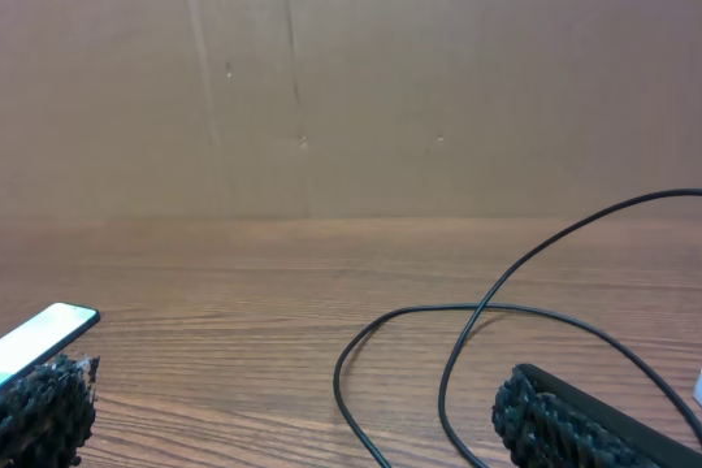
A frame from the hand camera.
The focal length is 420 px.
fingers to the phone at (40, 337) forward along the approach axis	27.3 centimetres
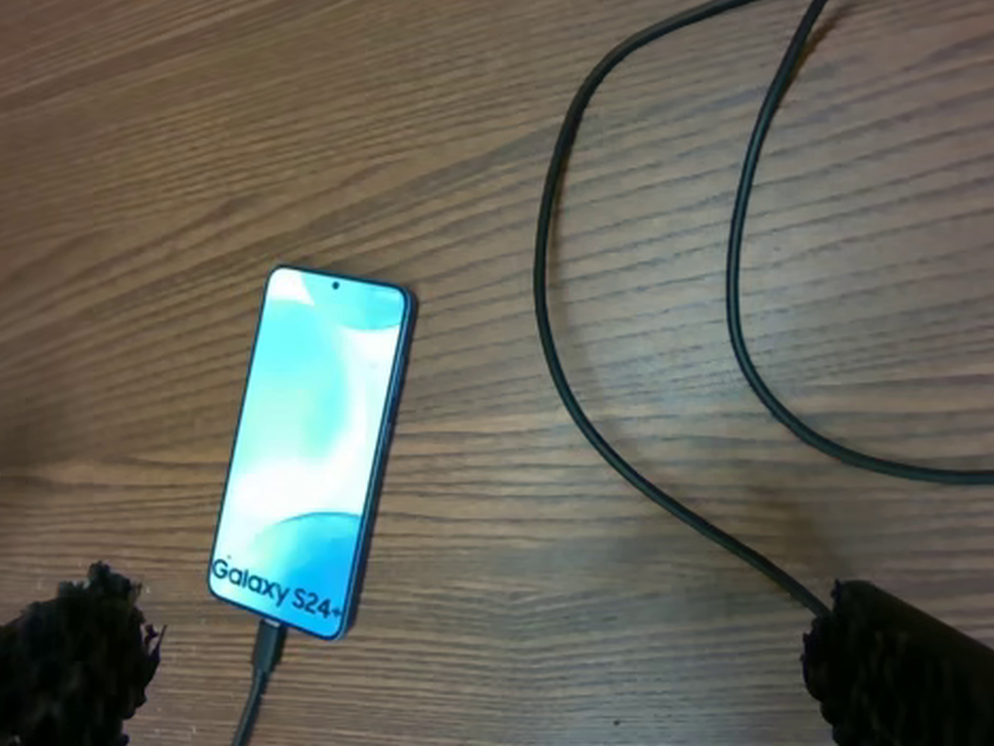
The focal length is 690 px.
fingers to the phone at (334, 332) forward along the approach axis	21.0 centimetres
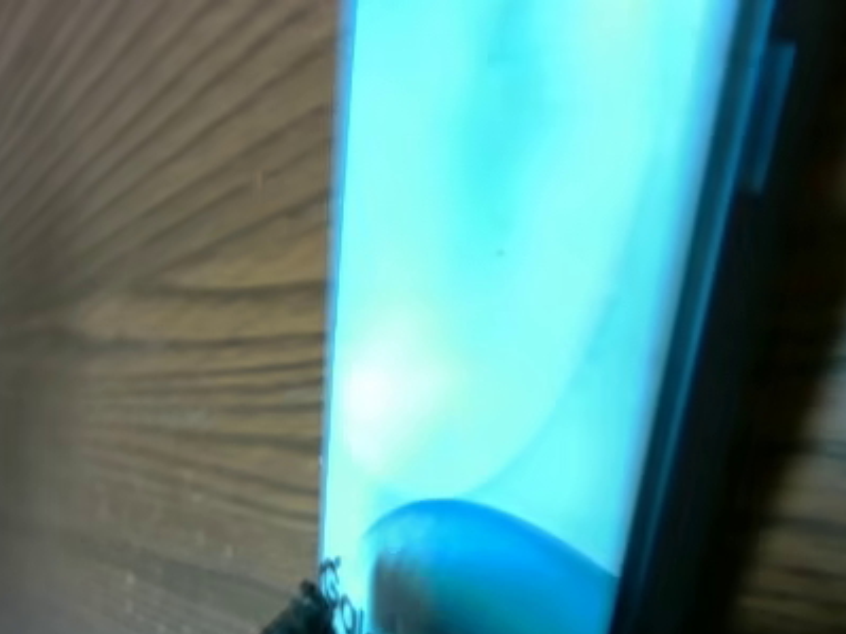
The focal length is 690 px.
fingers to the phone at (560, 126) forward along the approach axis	0.8 centimetres
